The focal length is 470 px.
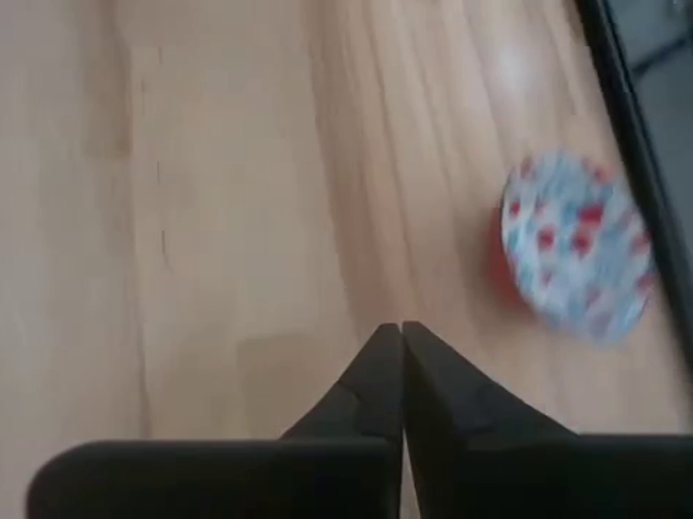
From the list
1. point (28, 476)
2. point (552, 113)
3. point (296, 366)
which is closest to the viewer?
point (28, 476)

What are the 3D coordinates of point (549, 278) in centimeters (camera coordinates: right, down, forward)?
(14.3, 1.4, 32.8)

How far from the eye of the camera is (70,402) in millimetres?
218

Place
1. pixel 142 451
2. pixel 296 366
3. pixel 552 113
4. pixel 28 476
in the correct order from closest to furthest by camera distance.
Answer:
pixel 142 451 < pixel 28 476 < pixel 296 366 < pixel 552 113

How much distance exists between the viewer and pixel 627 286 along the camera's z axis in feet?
1.00

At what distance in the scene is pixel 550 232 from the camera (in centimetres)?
33.6

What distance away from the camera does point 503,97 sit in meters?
0.37

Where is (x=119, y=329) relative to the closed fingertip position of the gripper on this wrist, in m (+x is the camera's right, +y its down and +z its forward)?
(-0.124, 0.015, 0.124)

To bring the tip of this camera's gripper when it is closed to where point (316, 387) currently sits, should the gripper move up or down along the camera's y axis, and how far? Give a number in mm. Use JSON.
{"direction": "down", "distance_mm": 51}

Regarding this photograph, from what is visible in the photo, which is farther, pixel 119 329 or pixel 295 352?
pixel 295 352

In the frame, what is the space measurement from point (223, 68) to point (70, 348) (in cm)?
17.8

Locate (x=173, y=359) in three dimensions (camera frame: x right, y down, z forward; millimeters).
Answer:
(-87, 50, 238)

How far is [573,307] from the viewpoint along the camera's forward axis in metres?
0.31

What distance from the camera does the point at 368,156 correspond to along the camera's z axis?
30.8cm

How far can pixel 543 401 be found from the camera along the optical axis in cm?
31.1

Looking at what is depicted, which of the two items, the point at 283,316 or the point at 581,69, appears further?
the point at 581,69

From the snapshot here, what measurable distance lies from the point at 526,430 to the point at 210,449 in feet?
0.14

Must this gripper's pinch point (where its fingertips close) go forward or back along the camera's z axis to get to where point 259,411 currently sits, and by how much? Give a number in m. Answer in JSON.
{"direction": "forward", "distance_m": 0.137}

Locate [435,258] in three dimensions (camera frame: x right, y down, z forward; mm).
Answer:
(58, 0, 308)

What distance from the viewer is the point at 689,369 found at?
1.193 ft

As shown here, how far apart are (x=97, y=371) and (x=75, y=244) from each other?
0.06 metres

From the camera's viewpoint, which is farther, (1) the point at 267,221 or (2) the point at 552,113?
(2) the point at 552,113

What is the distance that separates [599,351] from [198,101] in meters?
0.32

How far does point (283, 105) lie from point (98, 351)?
0.572ft

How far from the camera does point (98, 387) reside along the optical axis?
0.22 meters

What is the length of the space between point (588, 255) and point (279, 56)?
24.9 centimetres

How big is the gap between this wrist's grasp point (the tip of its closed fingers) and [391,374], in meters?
0.03
